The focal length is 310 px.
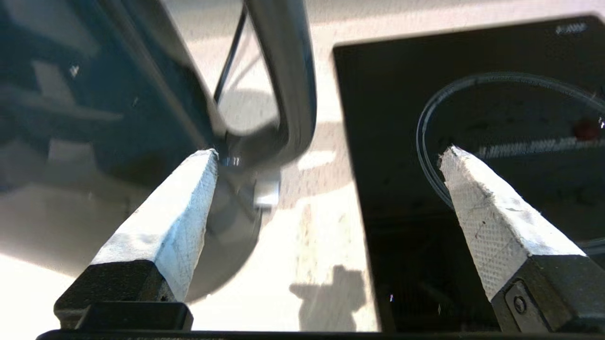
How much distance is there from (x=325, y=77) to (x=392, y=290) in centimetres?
25.2

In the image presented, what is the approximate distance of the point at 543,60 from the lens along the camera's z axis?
1.173 feet

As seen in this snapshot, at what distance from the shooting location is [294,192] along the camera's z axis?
30.6 centimetres

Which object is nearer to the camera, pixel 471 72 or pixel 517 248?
pixel 517 248

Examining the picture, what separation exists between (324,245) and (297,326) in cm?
6.9

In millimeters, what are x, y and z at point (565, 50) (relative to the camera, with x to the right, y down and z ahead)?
(308, -145, 360)

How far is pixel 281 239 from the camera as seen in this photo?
0.921 feet

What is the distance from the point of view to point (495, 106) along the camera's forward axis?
0.337m

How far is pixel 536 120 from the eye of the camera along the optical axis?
32.1 cm

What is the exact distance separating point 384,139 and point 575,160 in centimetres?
18.0

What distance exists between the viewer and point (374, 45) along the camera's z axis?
15.24 inches

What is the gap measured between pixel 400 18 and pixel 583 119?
241 mm

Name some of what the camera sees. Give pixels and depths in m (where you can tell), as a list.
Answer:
- hob (472, 141): 0.315 m
- counter (284, 264): 0.268 m
- kettle (94, 94)

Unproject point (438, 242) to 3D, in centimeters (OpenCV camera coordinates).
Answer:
(11.6, 5.9, 26.3)

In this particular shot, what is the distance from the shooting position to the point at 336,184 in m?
0.304

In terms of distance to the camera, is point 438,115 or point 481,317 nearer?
point 481,317

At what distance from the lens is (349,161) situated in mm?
317
